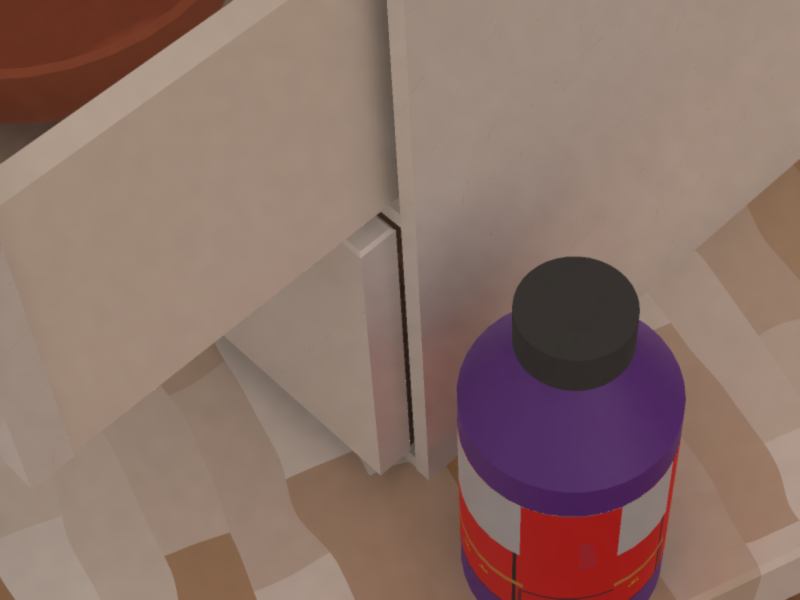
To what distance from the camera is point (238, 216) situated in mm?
436

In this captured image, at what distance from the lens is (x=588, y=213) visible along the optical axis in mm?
546

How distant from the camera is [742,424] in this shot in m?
0.58

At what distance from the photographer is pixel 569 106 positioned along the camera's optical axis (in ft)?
1.63

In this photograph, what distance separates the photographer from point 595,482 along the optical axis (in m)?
0.48

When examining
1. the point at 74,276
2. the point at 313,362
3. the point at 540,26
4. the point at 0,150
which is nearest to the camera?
the point at 74,276

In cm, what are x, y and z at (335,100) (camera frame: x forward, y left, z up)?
(43.6, 1.4, 4.4)

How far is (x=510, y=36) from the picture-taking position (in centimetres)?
45.4

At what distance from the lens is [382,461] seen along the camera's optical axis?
1.858 ft

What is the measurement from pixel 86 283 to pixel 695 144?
0.23 meters

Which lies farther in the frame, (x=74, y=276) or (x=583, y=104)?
(x=583, y=104)

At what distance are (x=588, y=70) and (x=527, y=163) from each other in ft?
0.09

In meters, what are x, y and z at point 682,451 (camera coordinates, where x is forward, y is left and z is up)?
(0.581, -0.083, -0.045)

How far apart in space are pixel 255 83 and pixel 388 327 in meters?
0.12

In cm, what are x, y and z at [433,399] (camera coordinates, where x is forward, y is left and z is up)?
(54.6, -0.9, -2.8)

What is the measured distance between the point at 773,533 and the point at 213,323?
195mm

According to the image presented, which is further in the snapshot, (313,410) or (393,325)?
(313,410)

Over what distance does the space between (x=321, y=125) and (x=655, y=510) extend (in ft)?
0.46

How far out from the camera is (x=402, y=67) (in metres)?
0.43

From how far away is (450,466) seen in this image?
581 mm

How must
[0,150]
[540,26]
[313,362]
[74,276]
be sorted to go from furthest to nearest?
1. [313,362]
2. [0,150]
3. [540,26]
4. [74,276]

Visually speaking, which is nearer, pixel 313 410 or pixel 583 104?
pixel 583 104

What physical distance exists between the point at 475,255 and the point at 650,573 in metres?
0.10
